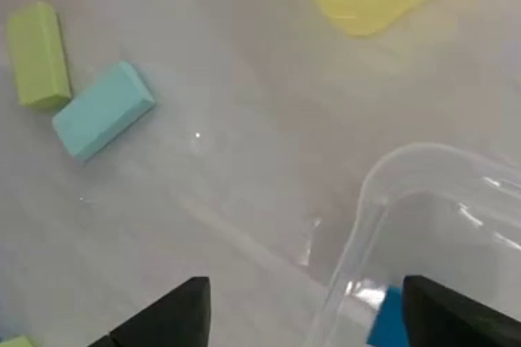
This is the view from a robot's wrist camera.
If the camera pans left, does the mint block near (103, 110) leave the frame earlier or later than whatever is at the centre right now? Later.
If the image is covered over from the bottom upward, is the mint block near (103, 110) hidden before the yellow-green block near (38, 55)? Yes.
